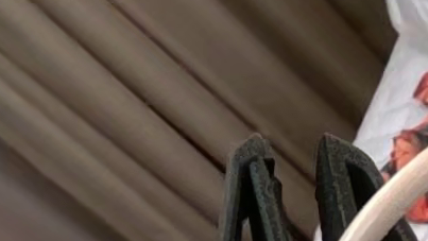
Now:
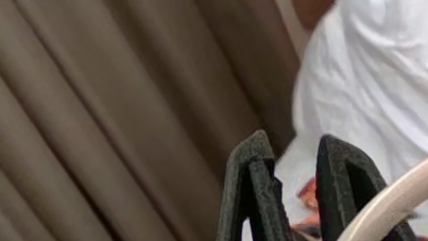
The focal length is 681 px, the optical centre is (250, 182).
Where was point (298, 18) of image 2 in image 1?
out of view
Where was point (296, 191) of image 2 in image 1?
[412, 92]
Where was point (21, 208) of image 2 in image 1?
[144, 178]
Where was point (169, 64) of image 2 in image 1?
[251, 0]
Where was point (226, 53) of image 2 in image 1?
out of view
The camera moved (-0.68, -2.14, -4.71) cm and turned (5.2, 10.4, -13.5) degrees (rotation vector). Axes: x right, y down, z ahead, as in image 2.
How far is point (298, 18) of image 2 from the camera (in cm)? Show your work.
In image 1: out of view, so can't triangulate
Depth by eye ≈ 156.3 cm
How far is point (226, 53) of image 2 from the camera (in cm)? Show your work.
In image 1: out of view, so can't triangulate
Depth by eye ≈ 206.1 cm
